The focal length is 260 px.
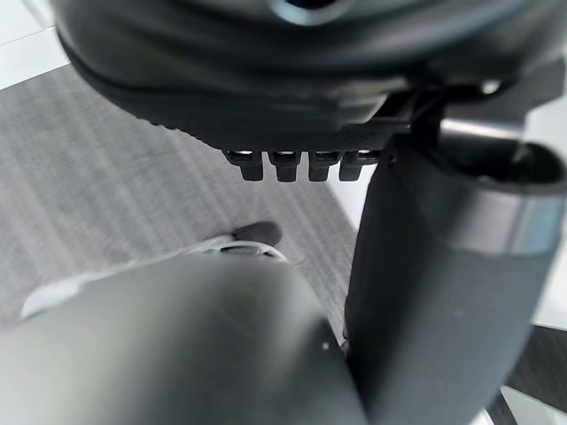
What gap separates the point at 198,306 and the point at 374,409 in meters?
0.052

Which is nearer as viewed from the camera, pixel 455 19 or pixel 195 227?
pixel 455 19

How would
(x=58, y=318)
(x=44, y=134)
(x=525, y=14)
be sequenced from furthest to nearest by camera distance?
1. (x=44, y=134)
2. (x=58, y=318)
3. (x=525, y=14)

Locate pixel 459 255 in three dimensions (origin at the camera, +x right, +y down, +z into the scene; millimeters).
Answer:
(25, 5, 41)

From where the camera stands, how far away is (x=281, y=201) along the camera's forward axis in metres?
0.607

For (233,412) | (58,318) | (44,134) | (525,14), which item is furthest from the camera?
(44,134)

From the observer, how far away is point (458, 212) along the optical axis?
39 millimetres

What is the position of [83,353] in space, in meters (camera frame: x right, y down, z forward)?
(-0.060, 0.036, 0.075)

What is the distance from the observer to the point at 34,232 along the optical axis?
0.501 m

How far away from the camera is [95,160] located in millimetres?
536

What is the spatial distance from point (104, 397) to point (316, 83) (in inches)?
3.80

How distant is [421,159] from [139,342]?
82mm

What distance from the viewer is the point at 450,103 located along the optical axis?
44mm

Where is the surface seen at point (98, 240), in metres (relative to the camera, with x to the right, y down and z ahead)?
(-0.387, 0.028, 0.521)

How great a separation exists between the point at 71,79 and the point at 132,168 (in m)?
0.231

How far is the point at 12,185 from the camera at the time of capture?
1.645 ft

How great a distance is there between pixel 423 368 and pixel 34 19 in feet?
2.510

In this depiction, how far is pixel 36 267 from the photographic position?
1.626ft

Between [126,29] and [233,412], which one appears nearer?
[126,29]

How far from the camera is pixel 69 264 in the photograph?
50.7 centimetres

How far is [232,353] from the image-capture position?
2.67 inches

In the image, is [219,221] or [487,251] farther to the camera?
[219,221]
